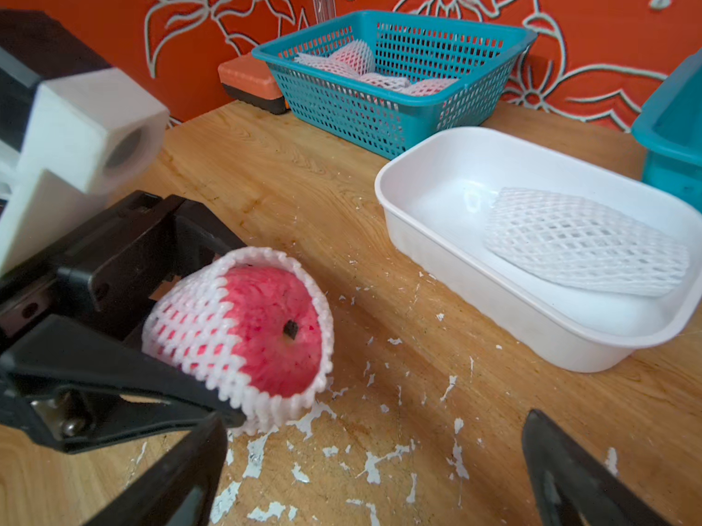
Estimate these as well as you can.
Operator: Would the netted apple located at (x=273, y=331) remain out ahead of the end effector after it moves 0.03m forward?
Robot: Yes
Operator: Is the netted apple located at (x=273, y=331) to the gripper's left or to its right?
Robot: Left
